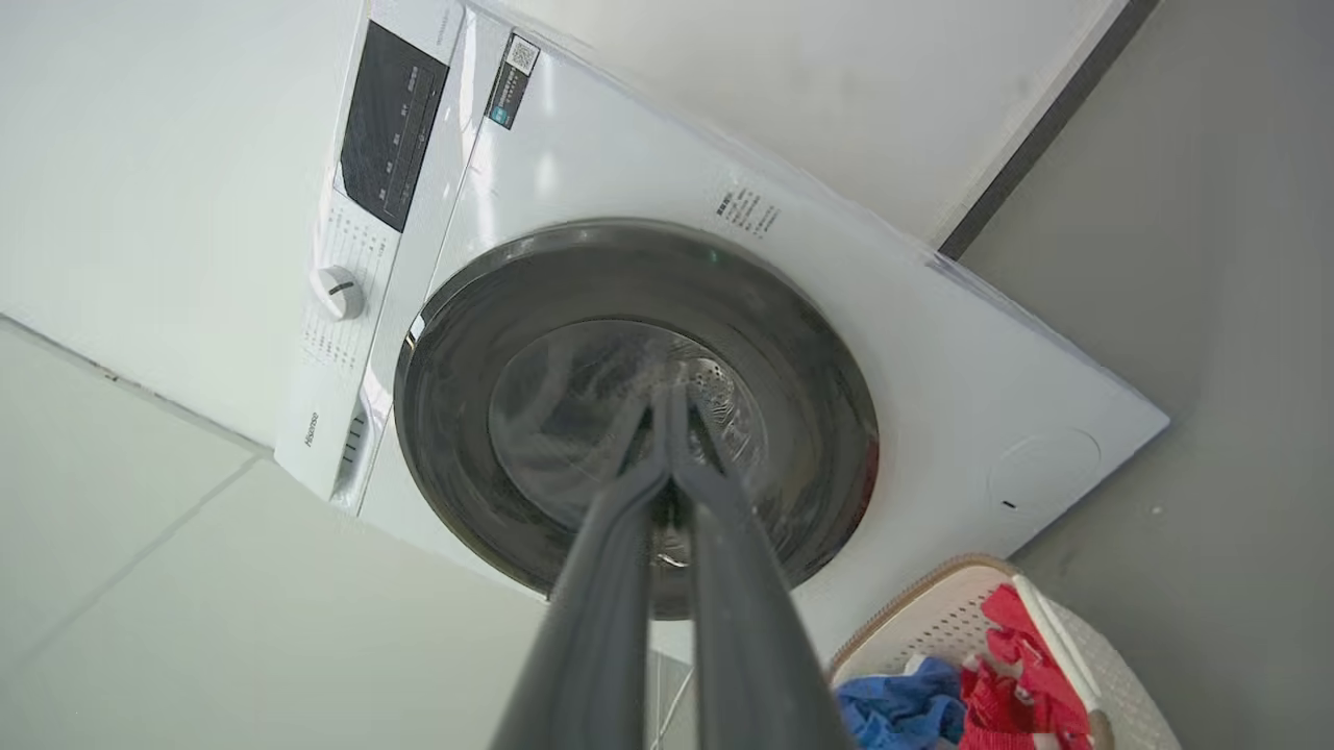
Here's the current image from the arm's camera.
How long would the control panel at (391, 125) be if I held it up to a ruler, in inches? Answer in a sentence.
Based on the photo, the length of the control panel at (391, 125) is estimated at 5.8in.
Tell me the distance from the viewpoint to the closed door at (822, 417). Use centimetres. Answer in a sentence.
From the viewpoint of this photo, the closed door at (822, 417) is 46.7cm away.
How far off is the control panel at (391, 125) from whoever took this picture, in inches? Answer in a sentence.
From where the picture was taken, the control panel at (391, 125) is about 16.9in away.
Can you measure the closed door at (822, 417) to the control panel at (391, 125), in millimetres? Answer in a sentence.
Measured in 3D, the distance from the closed door at (822, 417) to the control panel at (391, 125) is 452mm.
